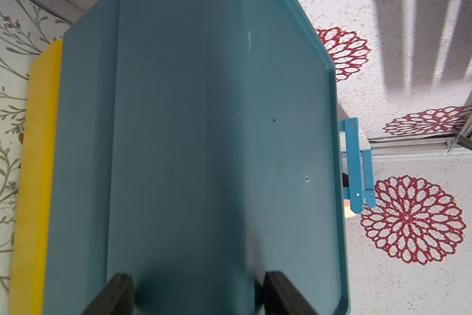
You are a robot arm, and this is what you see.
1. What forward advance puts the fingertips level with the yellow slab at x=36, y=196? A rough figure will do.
Depth-wise, along the approach, the yellow slab at x=36, y=196 lies in front of the fingers by 7 cm.
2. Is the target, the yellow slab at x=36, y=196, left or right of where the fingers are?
Compared with the jaws, the yellow slab at x=36, y=196 is off to the left.
